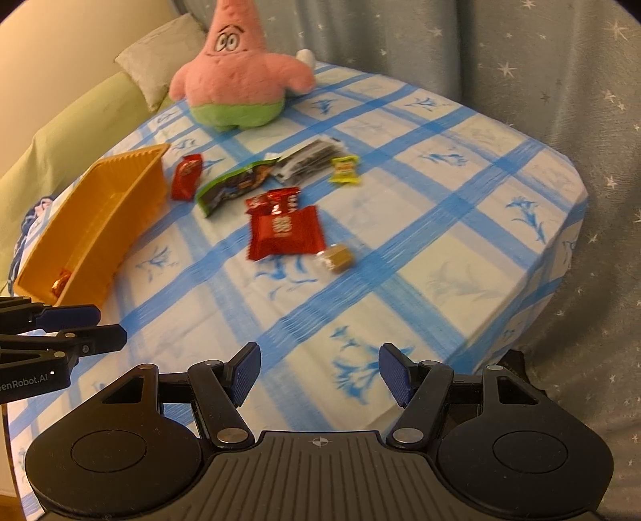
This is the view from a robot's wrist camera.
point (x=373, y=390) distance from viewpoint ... 19 cm
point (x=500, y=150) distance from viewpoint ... 31 cm
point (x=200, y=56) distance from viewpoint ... 33 cm
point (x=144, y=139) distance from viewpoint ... 53 cm
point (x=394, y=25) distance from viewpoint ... 36 cm
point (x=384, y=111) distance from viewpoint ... 39 cm
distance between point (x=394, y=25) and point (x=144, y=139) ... 56 cm
